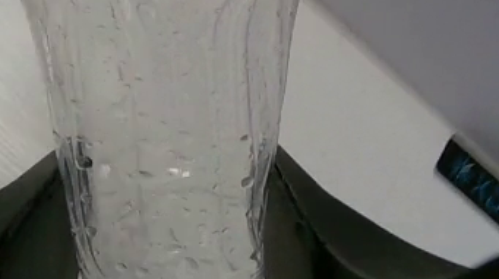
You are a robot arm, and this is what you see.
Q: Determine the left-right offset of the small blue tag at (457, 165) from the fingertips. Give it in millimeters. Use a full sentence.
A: Measured left/right from the fingertips, the small blue tag at (457, 165) sits 199 millimeters to the right.
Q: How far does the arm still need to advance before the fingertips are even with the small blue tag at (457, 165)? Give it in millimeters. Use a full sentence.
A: To be level with the small blue tag at (457, 165), the gripper must still advance 146 millimeters.
